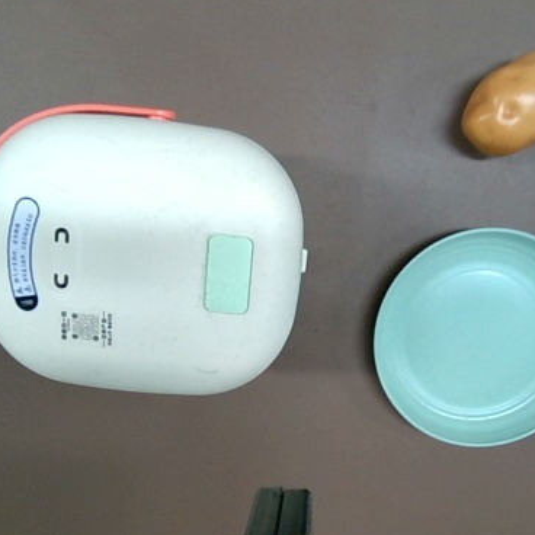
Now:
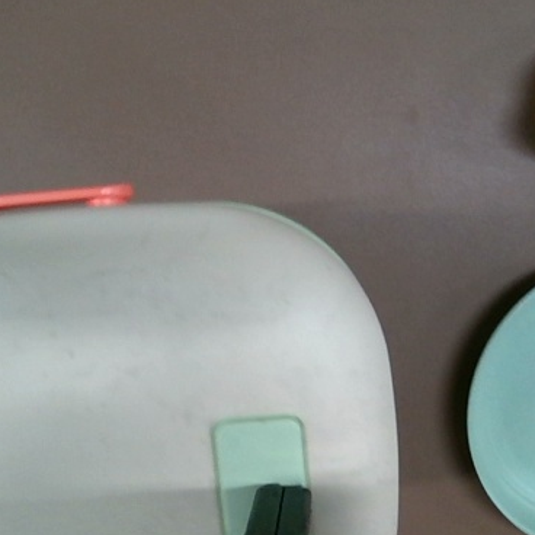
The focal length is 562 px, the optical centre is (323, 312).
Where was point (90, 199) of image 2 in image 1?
[150, 115]
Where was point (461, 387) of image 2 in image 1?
[378, 307]
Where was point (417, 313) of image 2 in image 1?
[355, 248]
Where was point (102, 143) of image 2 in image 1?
[156, 89]
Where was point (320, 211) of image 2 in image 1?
[298, 163]
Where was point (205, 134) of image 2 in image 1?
[228, 95]
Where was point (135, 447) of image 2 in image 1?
[157, 245]
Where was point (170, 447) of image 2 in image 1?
[176, 248]
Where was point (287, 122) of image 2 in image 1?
[285, 97]
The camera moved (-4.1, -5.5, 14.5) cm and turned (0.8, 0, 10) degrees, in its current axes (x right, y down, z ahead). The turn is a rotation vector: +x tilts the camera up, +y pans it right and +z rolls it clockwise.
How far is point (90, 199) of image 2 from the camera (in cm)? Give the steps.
Match in image 1: (150, 115)
Lens distortion: small
Corrected for the turn = (150, 115) rotated by (-0.8, 0, -10) degrees = (120, 157)
Parallax in y = 157 - 199 = -42 px
Pixels from centre = 157 - 312 = -155 px
Depth = (focal length × move down - pixels from centre × move ahead) / parallax = (562 × (-5.5) - (-155) × 14.5) / (-42) = (-3091 - (-2247.5)) / (-42) = -843.5 / (-42) = 20.1 cm
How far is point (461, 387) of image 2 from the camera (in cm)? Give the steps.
Match in image 1: (378, 307)
Lens distortion: small
Corrected for the turn = (378, 307) rotated by (-0.8, 0, -10) degrees = (377, 305)
Parallax in x = 377 - 461 = -84 px
Pixels from centre = 377 - 323 = 54 px
Depth = (focal length × move right - pixels from centre × move ahead) / parallax = (562 × (-4.1) - 54 × 14.5) / (-84) = (-2304.2 - 783) / (-84) = -3087.2 / (-84) = 36.8 cm
